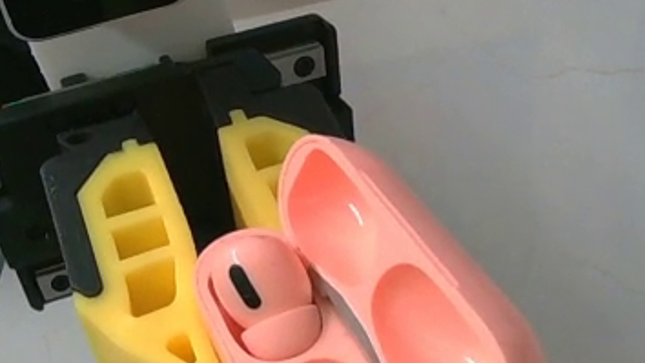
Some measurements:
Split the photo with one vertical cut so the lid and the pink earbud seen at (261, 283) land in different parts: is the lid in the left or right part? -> Right.
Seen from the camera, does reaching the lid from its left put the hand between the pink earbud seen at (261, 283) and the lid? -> Yes.
